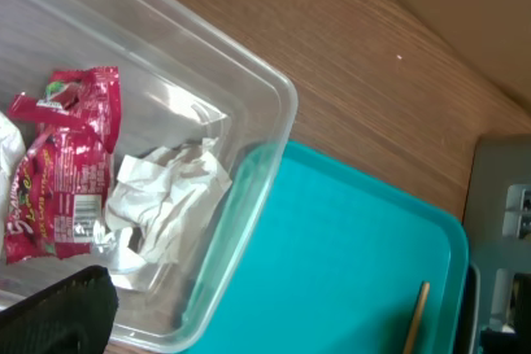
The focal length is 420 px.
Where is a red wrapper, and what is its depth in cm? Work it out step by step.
Position in the image: (62, 182)
Edge pixels: (61, 258), (65, 71)
Apparent size = sqrt((65 - 61)**2 + (258 - 71)**2) = 187 px
Real size ~ 12.5 cm
Depth = focal length * real size / apparent size = 420 * 12.5 / 187 = 28.1 cm
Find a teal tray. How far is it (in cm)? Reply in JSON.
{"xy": [355, 241], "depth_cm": 42.9}
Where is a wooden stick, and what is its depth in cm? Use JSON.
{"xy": [426, 285], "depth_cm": 46.9}
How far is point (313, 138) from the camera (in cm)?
42.0
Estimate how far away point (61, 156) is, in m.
0.280
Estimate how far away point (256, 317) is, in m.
0.367
